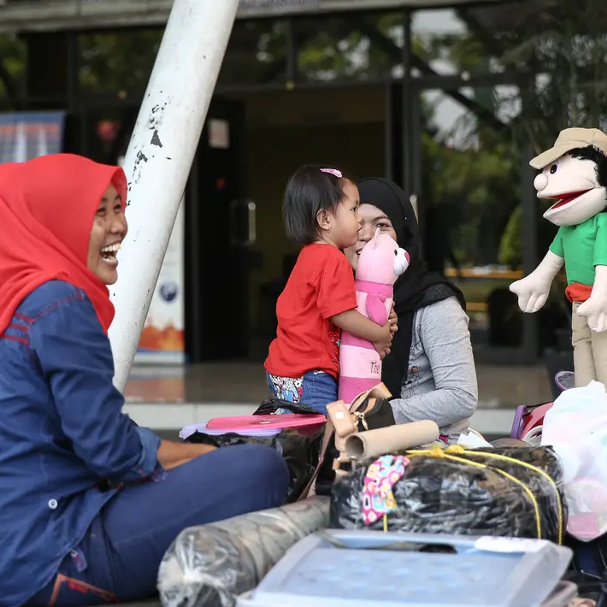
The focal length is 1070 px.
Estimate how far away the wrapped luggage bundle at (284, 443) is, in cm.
300.8
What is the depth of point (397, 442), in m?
2.674
